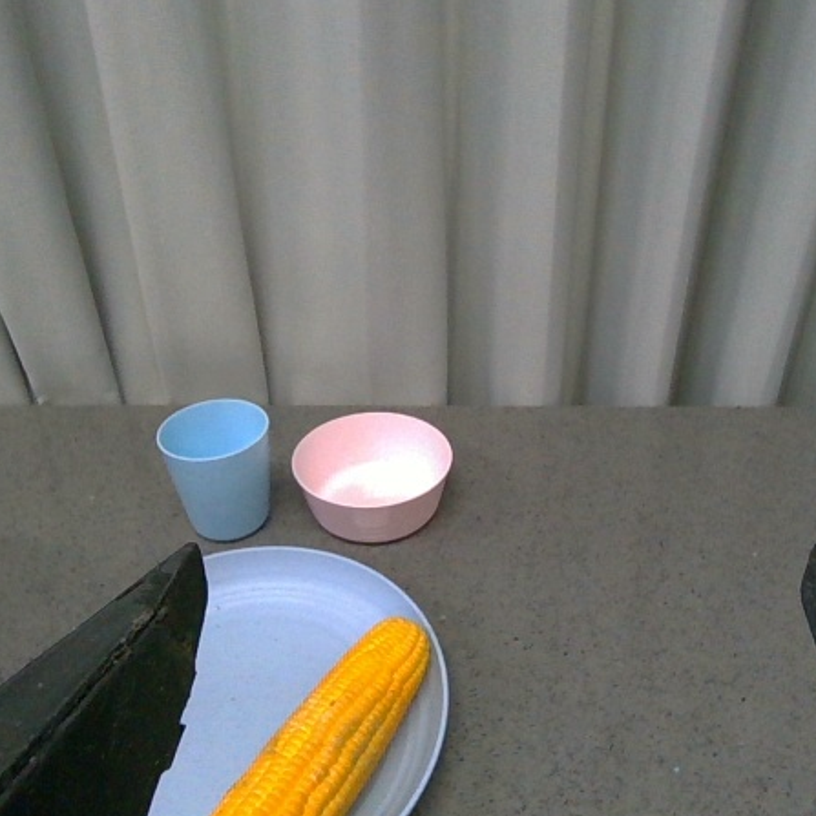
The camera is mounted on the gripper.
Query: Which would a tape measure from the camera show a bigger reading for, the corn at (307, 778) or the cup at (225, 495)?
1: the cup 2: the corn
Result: 1
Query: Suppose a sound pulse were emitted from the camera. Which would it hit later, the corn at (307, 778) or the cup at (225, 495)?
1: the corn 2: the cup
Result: 2
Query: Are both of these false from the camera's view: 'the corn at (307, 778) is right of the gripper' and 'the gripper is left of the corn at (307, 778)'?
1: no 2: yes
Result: 2
